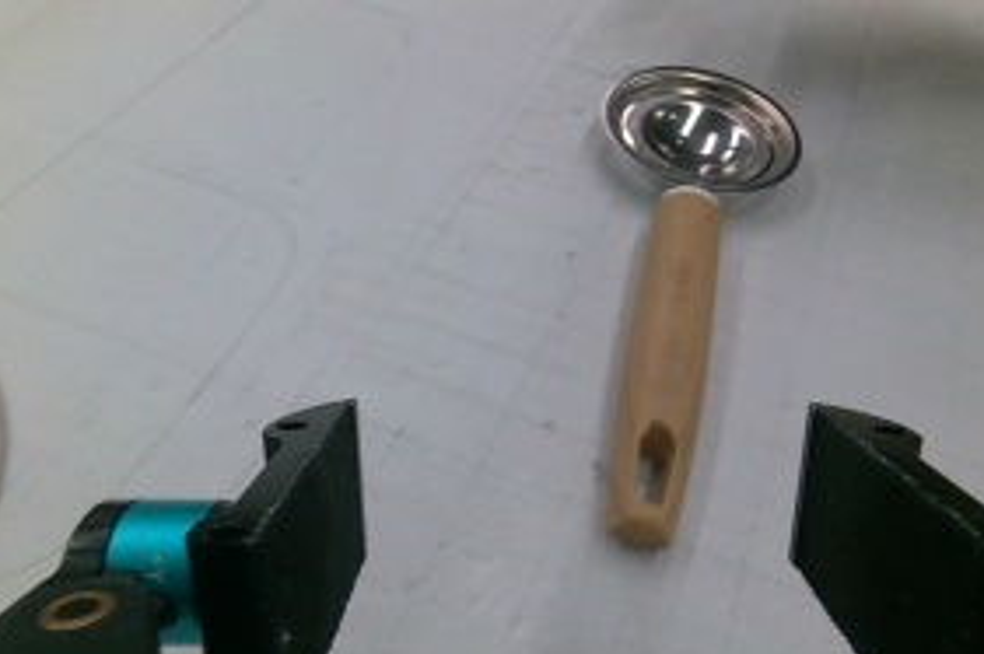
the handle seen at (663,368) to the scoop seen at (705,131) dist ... 0.127 m
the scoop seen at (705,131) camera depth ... 0.283 m
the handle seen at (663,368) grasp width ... 0.022 m
